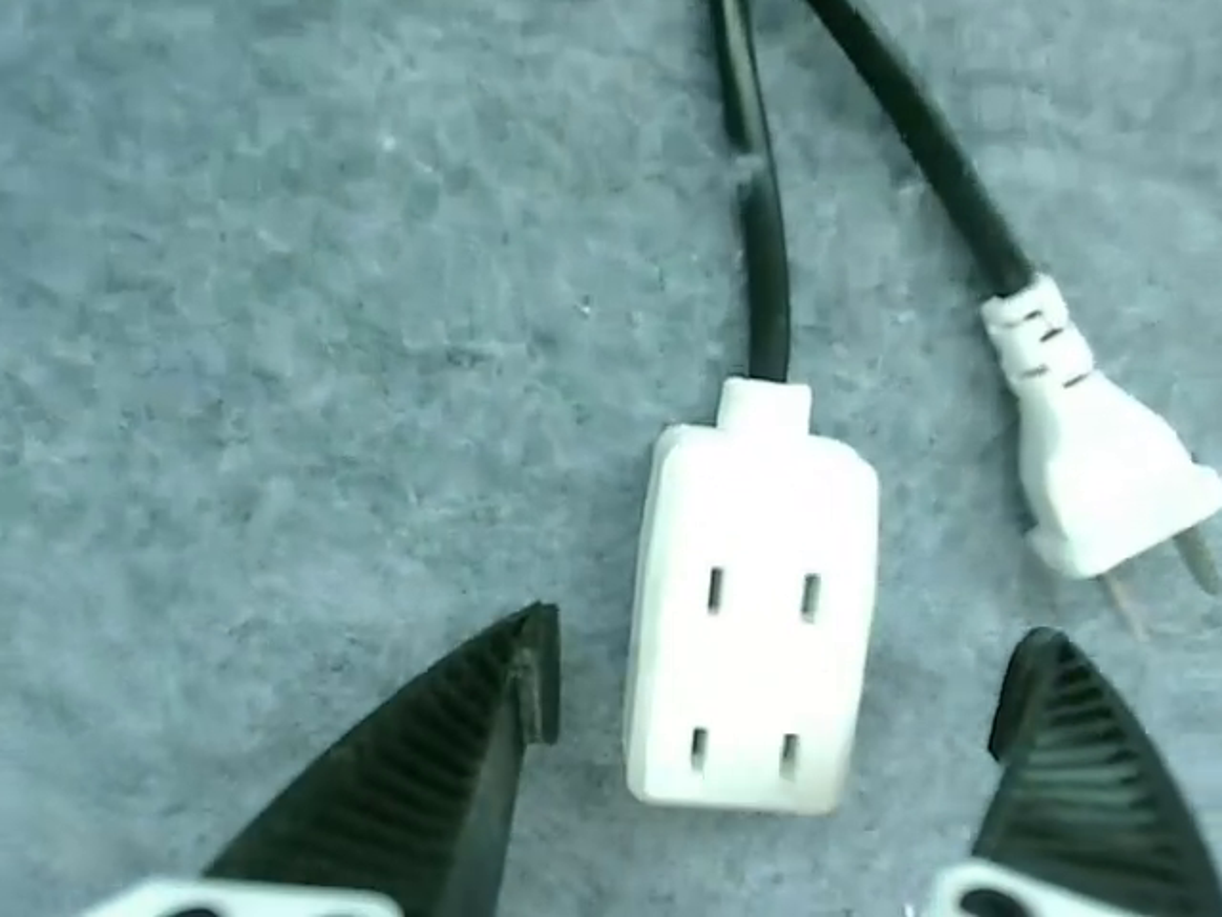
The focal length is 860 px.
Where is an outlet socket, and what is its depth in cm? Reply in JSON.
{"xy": [753, 612], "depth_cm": 11.5}
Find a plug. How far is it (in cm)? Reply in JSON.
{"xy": [1104, 469], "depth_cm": 12.2}
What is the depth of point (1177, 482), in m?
0.122
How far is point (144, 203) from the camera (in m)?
0.115
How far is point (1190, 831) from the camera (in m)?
0.083
